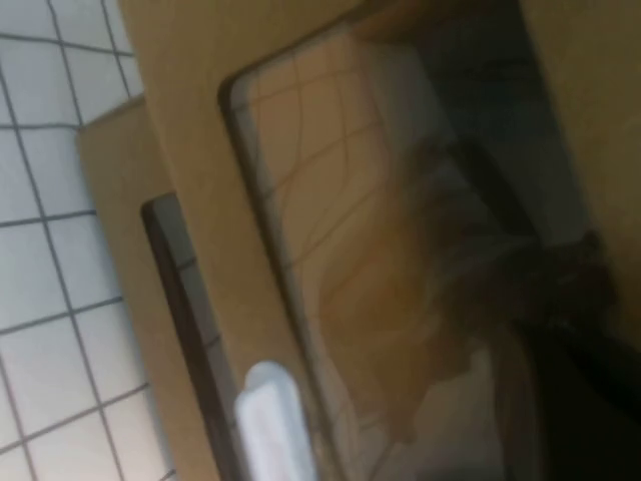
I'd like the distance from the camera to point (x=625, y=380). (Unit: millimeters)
91
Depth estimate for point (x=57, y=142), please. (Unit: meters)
0.330
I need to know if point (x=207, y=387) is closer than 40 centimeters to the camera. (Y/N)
Y
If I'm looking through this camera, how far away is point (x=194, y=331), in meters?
0.306
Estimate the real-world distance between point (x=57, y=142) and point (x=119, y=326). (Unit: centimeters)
10.5
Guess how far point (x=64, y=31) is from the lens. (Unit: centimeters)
35.6
